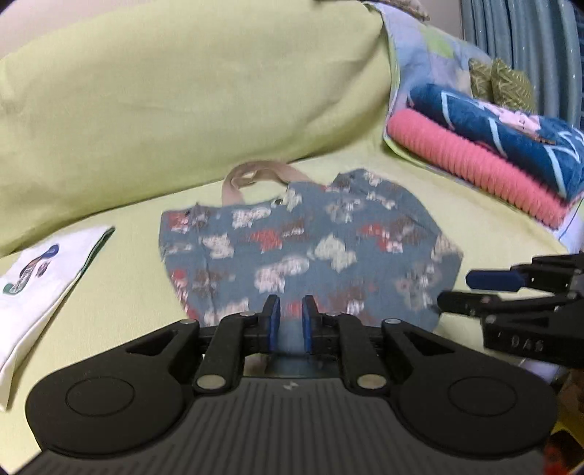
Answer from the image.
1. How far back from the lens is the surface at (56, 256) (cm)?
33.5 cm
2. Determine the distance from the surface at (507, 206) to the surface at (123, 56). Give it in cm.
78.5 cm
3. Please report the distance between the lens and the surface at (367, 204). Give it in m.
0.331 m
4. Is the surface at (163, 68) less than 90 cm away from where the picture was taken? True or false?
true
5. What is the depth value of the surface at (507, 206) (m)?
0.410 m
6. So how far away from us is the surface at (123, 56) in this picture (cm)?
35.6 cm
